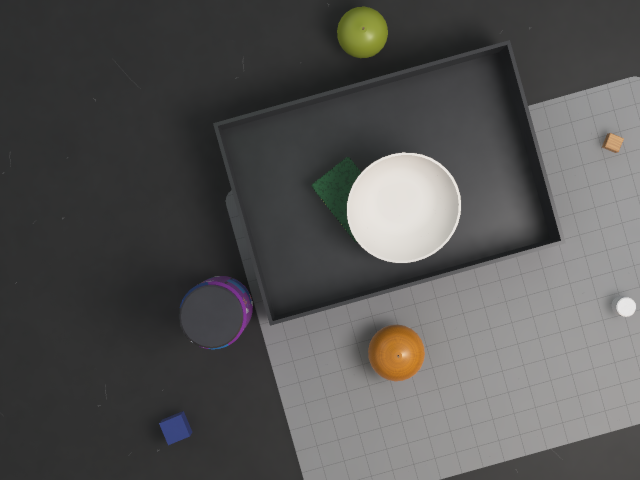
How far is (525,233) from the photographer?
5.168 ft

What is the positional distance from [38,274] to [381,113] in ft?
1.61

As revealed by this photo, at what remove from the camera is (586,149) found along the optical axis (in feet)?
5.17

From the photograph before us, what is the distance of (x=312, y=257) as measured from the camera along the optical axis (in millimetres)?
1577

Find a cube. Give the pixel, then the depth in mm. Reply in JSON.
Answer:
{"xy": [175, 428], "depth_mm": 1556}

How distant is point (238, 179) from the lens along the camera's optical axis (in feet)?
5.17

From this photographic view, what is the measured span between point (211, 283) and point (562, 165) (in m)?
0.48

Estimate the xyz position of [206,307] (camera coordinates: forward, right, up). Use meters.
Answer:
(1.430, -0.133, -0.079)

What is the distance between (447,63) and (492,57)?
3.09 inches

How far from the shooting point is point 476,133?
157.3 cm

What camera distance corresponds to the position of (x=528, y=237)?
157.5cm

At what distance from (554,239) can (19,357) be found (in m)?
0.71

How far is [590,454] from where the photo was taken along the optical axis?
5.204ft

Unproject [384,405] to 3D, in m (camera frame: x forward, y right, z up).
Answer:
(1.584, 0.084, -0.216)

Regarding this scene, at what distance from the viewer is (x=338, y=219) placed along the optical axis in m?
1.55

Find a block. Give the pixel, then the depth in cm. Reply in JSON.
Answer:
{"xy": [612, 142], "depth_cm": 155.6}
